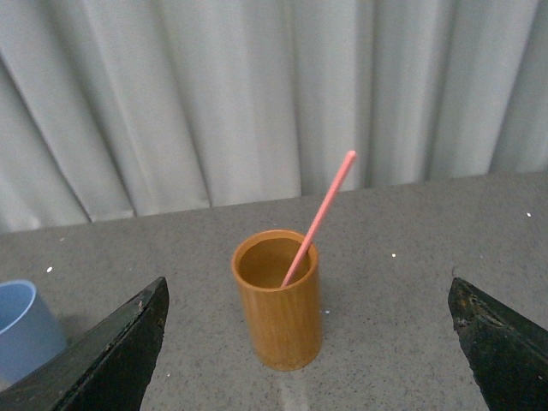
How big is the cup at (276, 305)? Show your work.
Real size ≈ 14.7 cm
Endpoints: (273, 230), (280, 370)
Apparent size = √((280 − 273)² + (370 − 230)²) = 140 px
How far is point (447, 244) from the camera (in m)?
0.487
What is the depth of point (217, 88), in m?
0.523
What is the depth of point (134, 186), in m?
0.607
